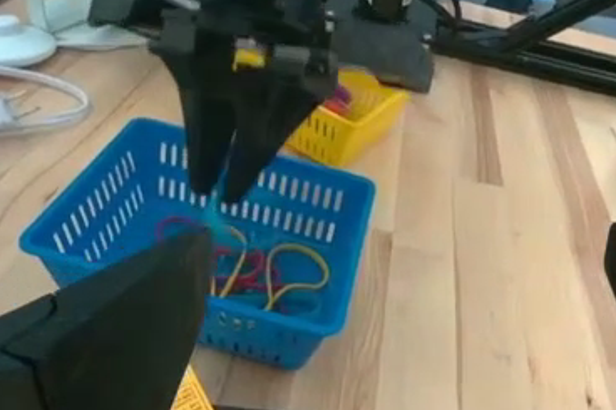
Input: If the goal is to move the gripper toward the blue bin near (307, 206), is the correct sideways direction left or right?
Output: left
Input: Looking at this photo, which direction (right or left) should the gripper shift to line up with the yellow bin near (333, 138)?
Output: left
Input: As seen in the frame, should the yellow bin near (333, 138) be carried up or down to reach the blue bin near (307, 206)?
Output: down
